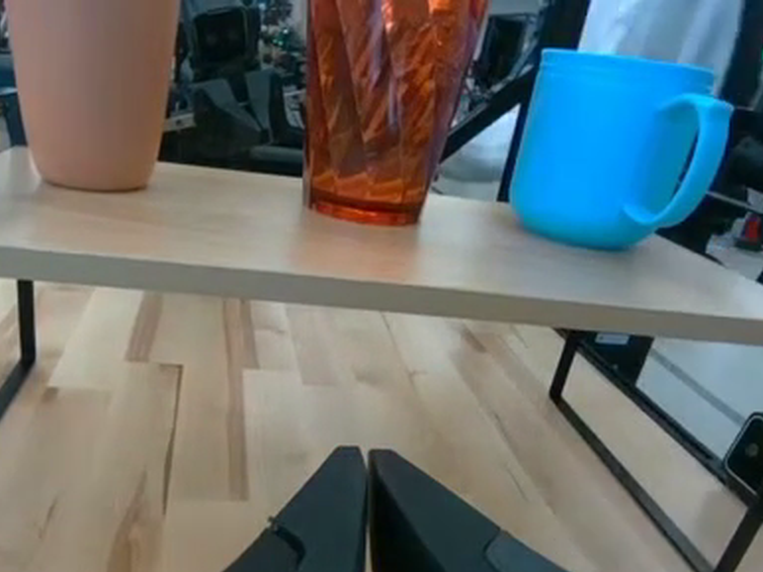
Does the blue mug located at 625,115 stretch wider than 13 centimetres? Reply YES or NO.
NO
